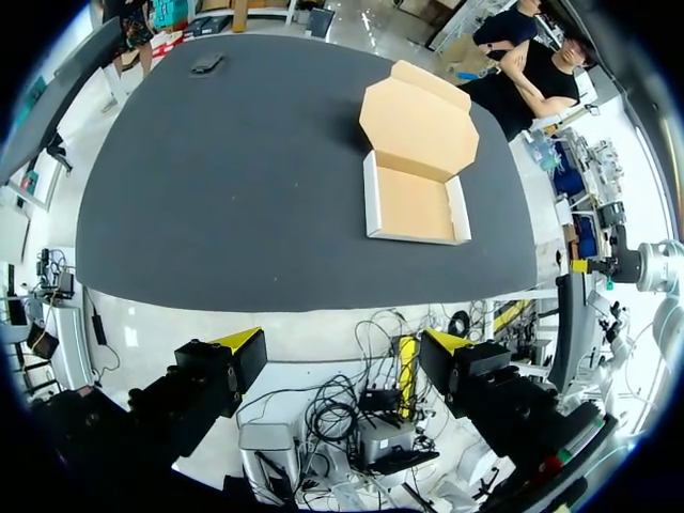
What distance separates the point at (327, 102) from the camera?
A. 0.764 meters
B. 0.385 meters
B
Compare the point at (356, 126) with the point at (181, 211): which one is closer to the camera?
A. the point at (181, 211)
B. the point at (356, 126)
A
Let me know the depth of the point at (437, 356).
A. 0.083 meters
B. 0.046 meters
A
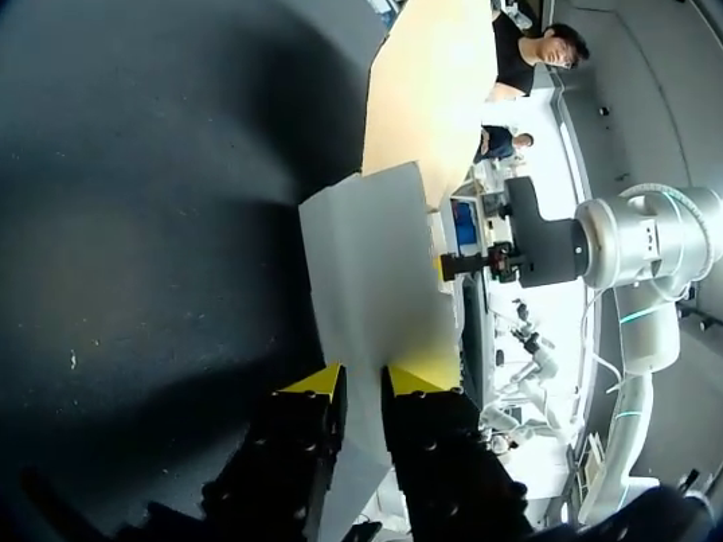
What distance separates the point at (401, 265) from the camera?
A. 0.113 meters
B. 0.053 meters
A
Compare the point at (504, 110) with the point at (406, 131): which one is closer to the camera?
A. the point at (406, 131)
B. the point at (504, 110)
A
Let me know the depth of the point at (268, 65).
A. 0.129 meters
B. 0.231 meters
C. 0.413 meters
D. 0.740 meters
A
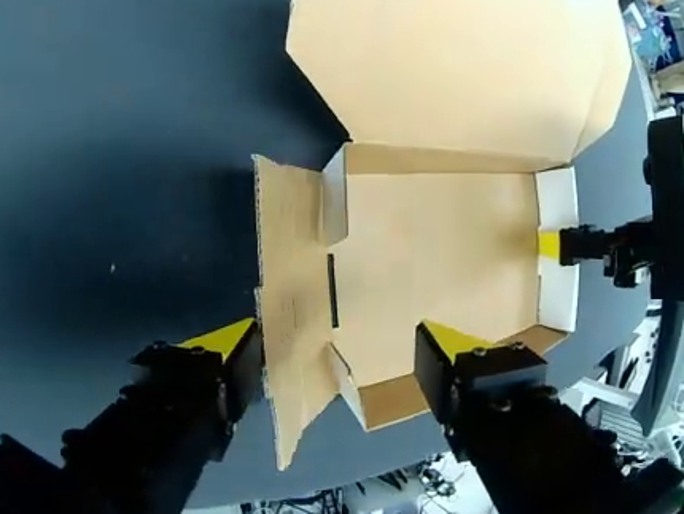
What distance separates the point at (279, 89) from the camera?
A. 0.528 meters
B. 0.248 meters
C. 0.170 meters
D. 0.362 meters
C
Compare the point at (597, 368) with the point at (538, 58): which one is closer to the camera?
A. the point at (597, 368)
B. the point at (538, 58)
B
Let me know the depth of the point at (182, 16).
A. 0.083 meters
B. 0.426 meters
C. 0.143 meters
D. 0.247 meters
C
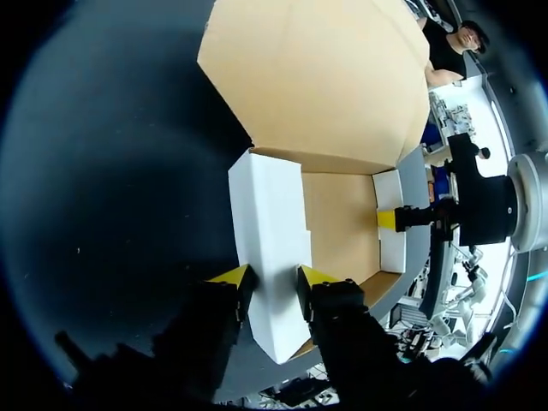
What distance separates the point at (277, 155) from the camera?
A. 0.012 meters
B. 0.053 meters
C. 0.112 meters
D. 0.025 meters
C
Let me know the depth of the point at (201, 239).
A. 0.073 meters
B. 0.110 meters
B
